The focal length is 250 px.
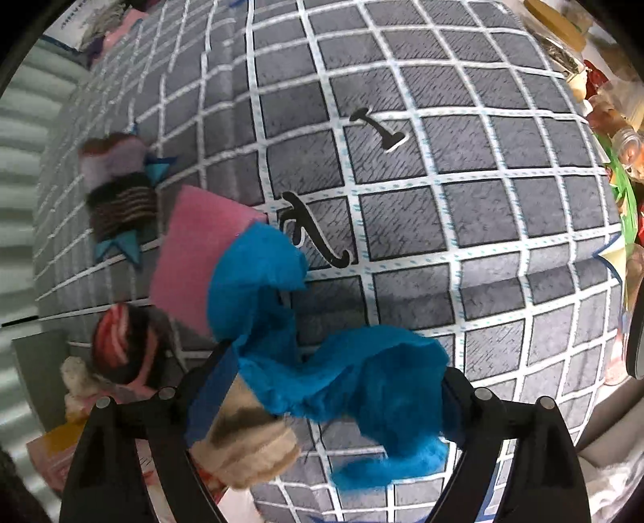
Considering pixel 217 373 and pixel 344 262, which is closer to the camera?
pixel 217 373

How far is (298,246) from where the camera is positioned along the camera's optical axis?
0.122 metres

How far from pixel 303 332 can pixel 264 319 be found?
0.022 meters

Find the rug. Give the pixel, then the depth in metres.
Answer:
[443, 201], 0.106 metres

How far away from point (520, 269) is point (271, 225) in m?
0.133

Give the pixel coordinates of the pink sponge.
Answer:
(189,258)

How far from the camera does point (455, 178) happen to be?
4.06 inches

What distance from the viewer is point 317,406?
10.4 centimetres

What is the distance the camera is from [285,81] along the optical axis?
114 millimetres

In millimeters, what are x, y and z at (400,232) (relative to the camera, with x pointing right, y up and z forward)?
(35, 20, 111)

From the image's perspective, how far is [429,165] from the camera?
10.5 centimetres

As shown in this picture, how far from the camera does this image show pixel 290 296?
0.412ft

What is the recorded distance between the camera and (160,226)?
0.462ft

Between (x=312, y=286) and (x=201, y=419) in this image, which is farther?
(x=312, y=286)

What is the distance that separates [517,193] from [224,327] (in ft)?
0.527

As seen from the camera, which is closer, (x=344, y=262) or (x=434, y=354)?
(x=434, y=354)

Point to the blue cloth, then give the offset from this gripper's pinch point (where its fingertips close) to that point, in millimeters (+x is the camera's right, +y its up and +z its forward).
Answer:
(342, 362), offset (6, 0, -30)

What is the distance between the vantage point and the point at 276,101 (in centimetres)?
11.7

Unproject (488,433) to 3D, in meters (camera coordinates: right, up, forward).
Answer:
(0.050, -0.048, 0.052)

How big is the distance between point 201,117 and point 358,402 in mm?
193
